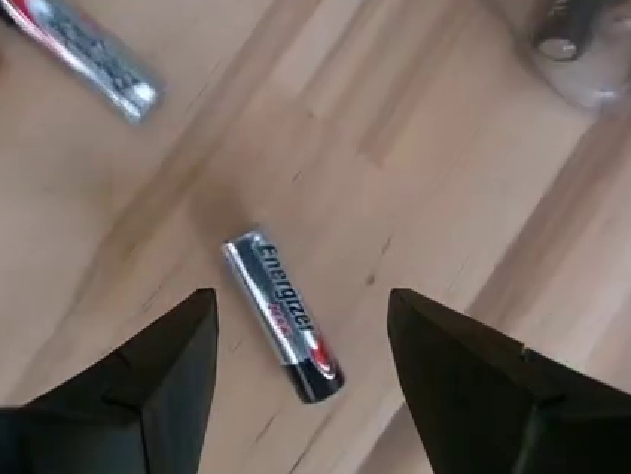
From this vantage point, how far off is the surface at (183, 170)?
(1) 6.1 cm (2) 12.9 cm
2
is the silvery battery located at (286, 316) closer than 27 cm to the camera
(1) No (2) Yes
2
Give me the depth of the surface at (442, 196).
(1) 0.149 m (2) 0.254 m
1
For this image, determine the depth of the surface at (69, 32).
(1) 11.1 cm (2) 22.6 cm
1
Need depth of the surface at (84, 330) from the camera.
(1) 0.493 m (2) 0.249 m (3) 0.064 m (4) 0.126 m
4
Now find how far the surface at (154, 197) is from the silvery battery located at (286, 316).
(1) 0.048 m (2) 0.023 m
1
